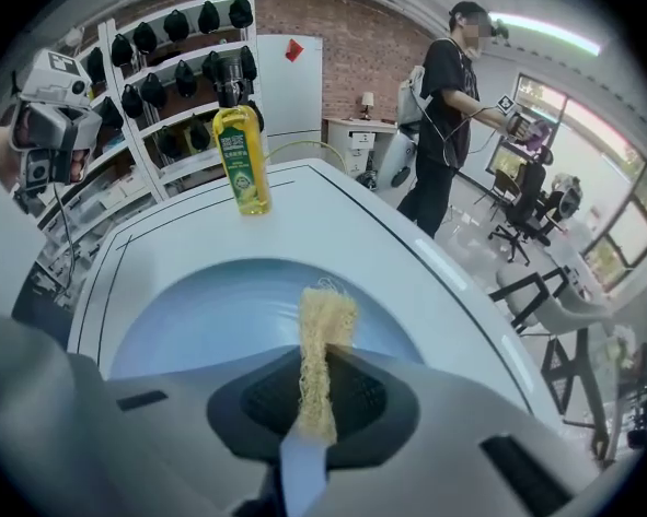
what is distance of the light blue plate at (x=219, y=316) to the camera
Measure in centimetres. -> Roughly 13.0 cm.
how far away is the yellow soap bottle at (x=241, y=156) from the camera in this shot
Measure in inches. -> I'd say 6.8 in.
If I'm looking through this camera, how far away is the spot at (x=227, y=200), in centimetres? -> Looks like 27.5 cm.
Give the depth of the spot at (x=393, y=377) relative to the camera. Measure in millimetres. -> It's roughly 54 mm from the lens.
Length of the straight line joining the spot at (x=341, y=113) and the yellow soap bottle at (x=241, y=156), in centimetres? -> Roughly 241.3 cm.
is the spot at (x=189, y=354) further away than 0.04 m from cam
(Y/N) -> Y.
